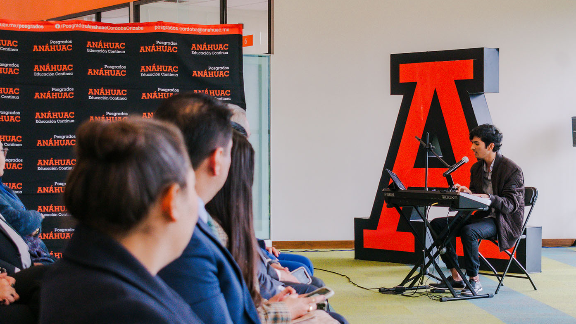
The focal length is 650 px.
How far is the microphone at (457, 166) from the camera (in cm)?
518.0
